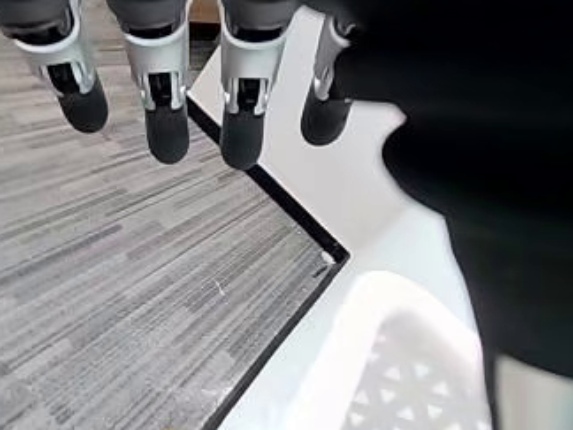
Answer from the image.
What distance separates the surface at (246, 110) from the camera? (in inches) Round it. 7 inches
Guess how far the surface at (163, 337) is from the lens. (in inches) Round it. 31 inches
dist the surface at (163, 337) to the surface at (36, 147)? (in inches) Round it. 15 inches
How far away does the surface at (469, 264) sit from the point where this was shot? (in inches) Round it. 3 inches
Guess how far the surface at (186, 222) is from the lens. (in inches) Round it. 39 inches
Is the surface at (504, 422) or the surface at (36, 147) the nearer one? the surface at (504, 422)
